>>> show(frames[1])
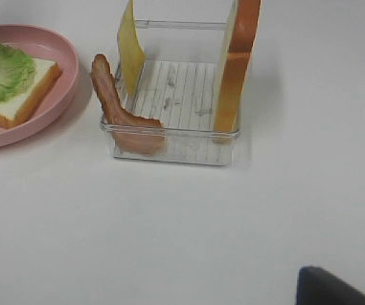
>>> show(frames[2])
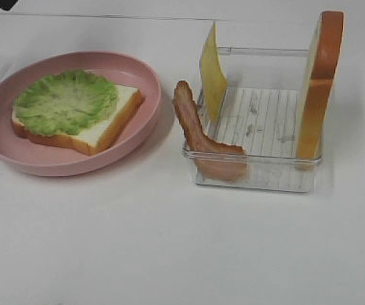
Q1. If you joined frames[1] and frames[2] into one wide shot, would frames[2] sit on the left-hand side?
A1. Yes.

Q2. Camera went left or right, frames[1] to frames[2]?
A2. Left.

